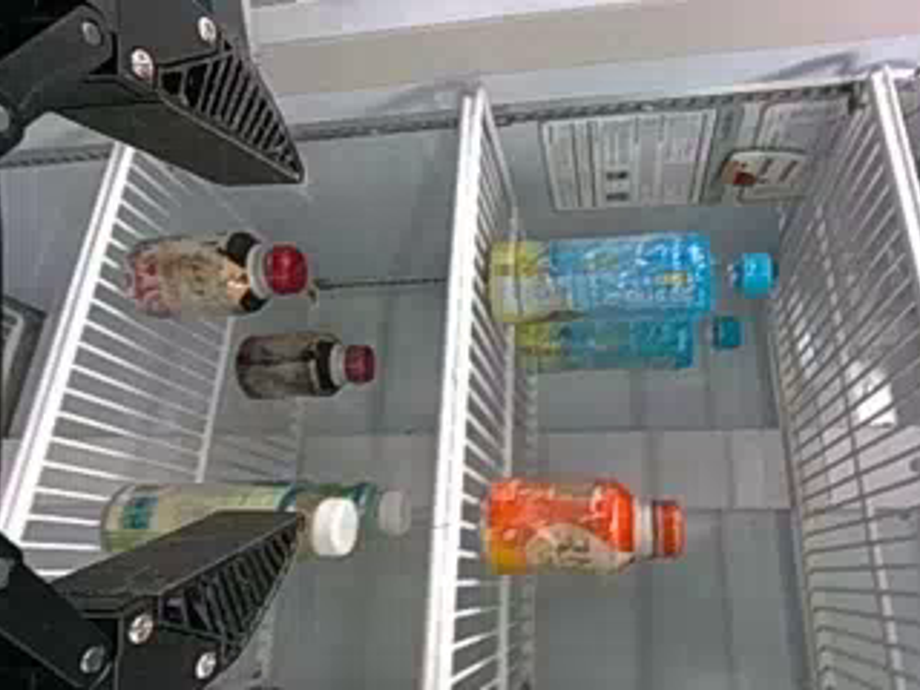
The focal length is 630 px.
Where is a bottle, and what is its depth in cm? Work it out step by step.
Position in the image: (579, 527)
Opposite edges: (487, 526), (682, 526)
Size in the image = 682 − 487 = 195 px
True size ≈ 12.8 cm
Depth = focal length × true size / size in the image = 630 × 12.8 / 195 = 41.4 cm
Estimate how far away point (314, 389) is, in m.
0.60
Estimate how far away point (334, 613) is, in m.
0.68
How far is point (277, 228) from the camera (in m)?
0.67
